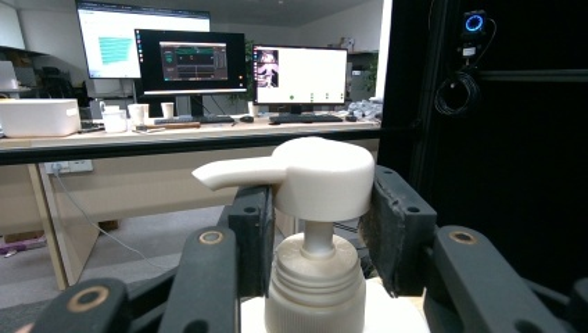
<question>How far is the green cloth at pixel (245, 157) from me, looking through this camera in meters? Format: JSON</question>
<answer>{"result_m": null}</answer>
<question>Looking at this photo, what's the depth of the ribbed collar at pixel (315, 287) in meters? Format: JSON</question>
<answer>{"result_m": 0.09}</answer>
